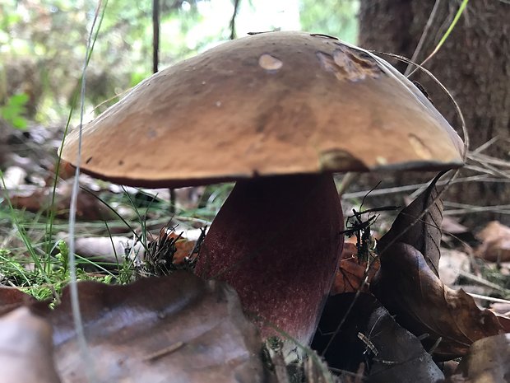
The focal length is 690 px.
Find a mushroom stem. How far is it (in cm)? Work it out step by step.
Pixel: (278, 249)
Edge pixels: (273, 333), (281, 177)
Apparent size = √((281 − 273)² + (333 − 177)²) = 156 px
Real size ≈ 5.3 cm
Depth = focal length × real size ÷ apparent size = 690 × 5.3 ÷ 156 = 23.4 cm
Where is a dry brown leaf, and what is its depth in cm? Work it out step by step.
Pixel: (430, 304)
Edge pixels: (381, 263), (475, 340)
Apparent size = √((475 − 381)² + (340 − 263)²) = 122 px
Real size ≈ 4.2 cm
Depth = focal length × real size ÷ apparent size = 690 × 4.2 ÷ 122 = 23.8 cm
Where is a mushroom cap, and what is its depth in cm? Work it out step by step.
Pixel: (266, 118)
Edge pixels: (69, 134), (434, 108)
Apparent size = √((434 − 69)² + (134 − 108)²) = 366 px
Real size ≈ 10.3 cm
Depth = focal length × real size ÷ apparent size = 690 × 10.3 ÷ 366 = 19.4 cm
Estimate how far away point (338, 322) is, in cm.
25.2
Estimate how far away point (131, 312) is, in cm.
20.1
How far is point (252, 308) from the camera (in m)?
0.23
